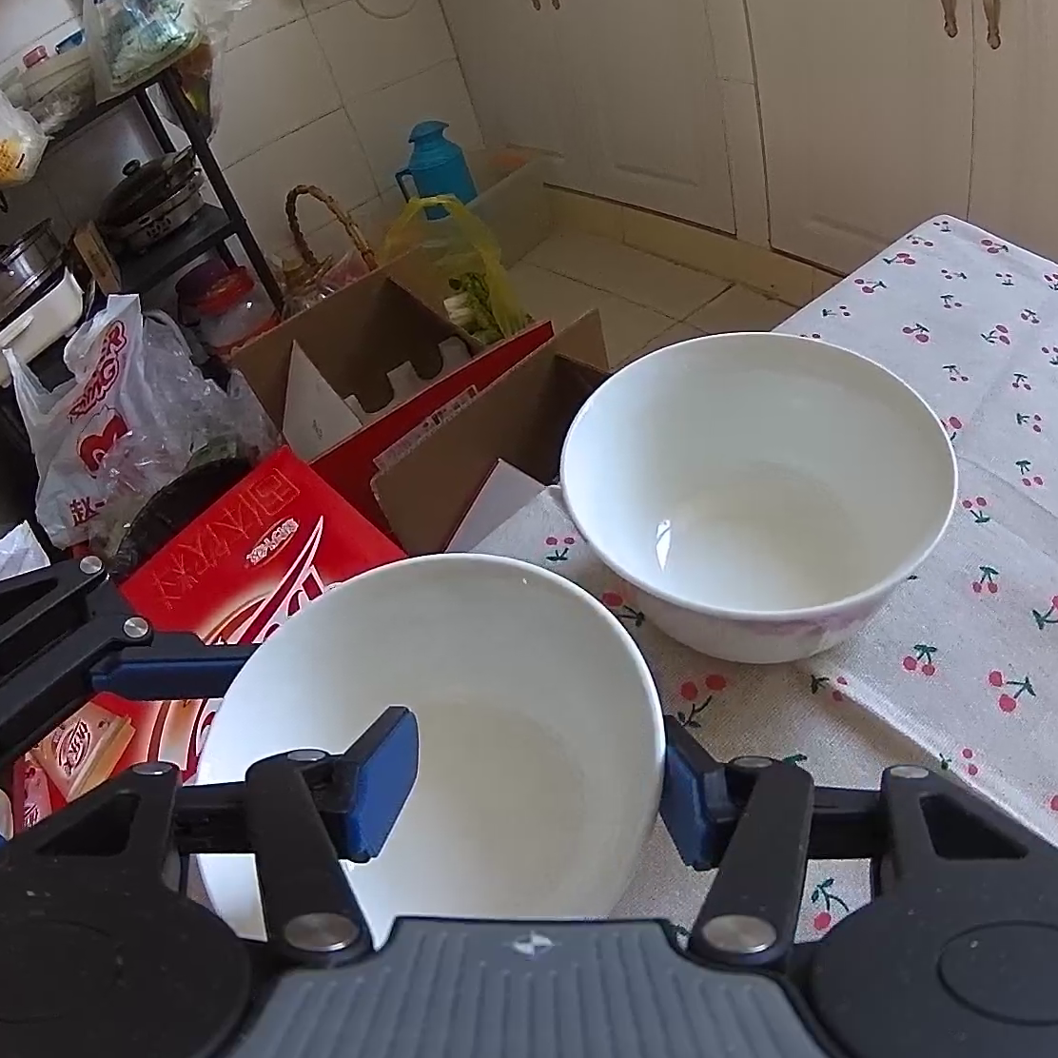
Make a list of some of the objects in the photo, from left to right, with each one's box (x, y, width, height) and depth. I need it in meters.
white plastic bag: [5, 295, 268, 253], 0.915 m
red cardboard box: [11, 447, 392, 384], 0.503 m
metal cooking pot: [98, 148, 105, 104], 1.040 m
brown cardboard box: [229, 252, 248, 176], 0.927 m
wicker basket: [277, 185, 101, 130], 1.057 m
brown cardboard box: [371, 311, 237, 243], 0.697 m
yellow plastic bag: [382, 195, 148, 149], 1.122 m
blue thermos jug: [395, 121, 83, 83], 1.328 m

